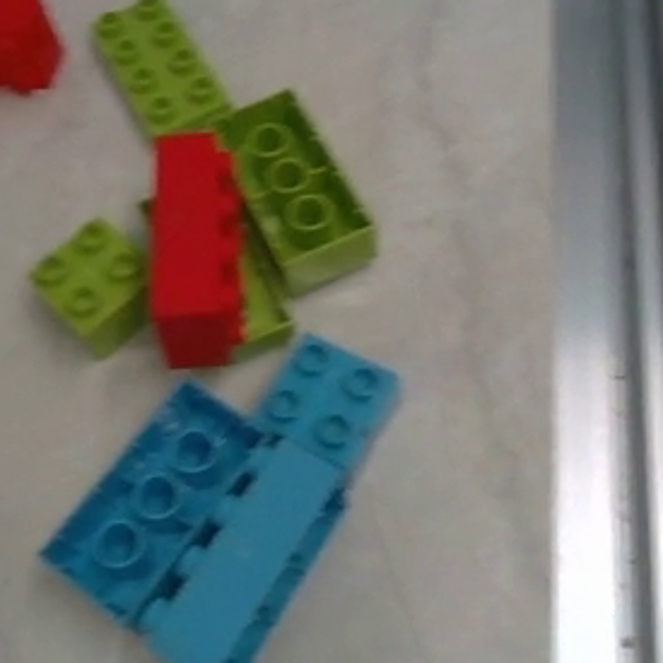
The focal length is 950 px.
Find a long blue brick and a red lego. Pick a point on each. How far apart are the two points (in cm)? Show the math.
Long blue brick: pixel (331, 399), depth ≈ 26.7 cm
Red lego: pixel (196, 213), depth ≈ 26.9 cm
Offset in the image plane ≈ 6.5 cm
Depth offset = 26.9 − 26.7 = 0.2 cm
Total distance = √(offset in the image plane² + depth offset²) = √(6.5² + 0.2²) = 6.5 cm
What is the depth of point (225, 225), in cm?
27.6
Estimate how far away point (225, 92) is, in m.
0.34
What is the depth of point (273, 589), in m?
0.24
